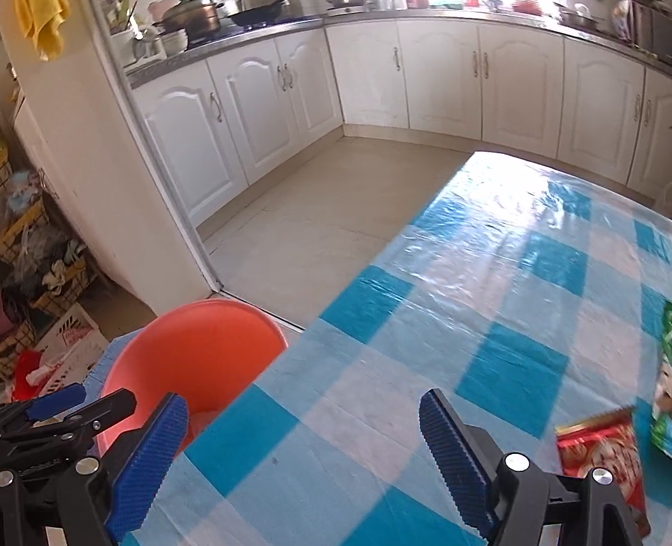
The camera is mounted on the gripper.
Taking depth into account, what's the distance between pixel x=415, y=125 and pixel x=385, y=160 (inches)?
Around 11.4 in.
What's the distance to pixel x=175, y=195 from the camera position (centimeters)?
Close to 87.3 cm.
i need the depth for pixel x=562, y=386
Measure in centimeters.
Around 14.9 cm.
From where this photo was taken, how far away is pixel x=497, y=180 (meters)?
That's 0.315 m.
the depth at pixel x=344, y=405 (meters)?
Close to 0.163 m.
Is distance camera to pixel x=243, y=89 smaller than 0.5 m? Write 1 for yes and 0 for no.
0
